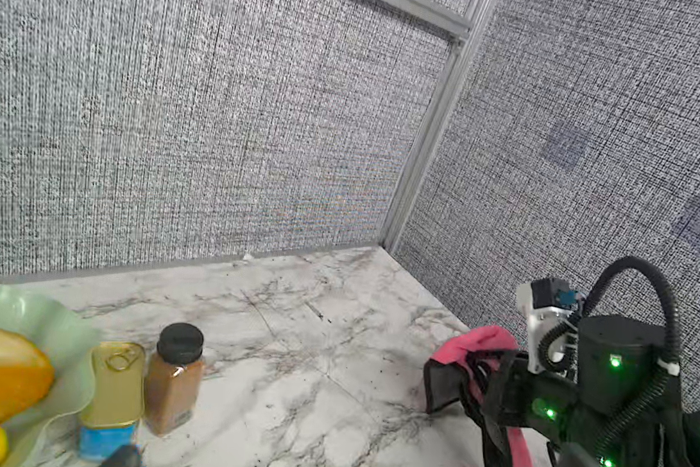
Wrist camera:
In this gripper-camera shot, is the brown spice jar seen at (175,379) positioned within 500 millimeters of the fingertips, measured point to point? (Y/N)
Y.
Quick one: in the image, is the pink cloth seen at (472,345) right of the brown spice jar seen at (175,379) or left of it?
Right.
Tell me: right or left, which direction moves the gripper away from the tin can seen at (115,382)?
Right.
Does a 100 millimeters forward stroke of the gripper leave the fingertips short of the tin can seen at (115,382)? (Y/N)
Y.
